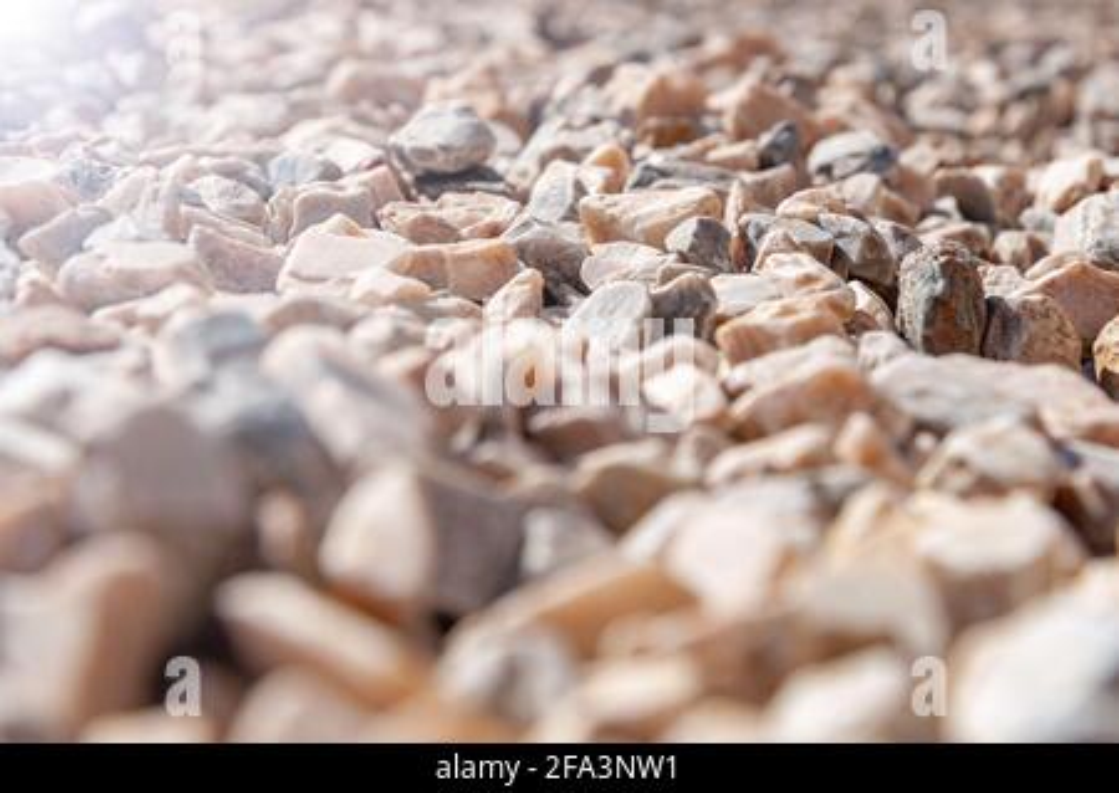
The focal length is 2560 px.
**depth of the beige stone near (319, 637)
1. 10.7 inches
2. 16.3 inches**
1.

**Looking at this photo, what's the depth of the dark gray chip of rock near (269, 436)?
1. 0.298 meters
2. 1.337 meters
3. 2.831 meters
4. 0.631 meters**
1.

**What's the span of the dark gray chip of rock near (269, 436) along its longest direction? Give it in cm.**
2.0 centimeters

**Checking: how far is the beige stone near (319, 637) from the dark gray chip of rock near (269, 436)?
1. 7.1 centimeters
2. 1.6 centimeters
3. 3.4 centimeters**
3.

